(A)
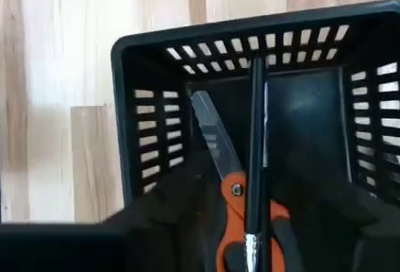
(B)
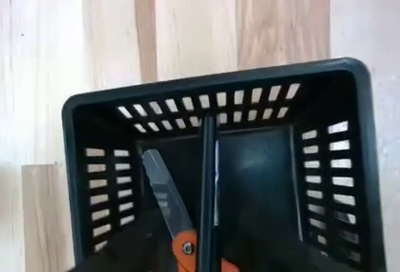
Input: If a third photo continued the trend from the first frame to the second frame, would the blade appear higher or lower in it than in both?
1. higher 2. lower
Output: 2
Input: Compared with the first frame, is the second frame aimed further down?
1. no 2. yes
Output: 1
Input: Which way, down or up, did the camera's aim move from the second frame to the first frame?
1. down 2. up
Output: 1
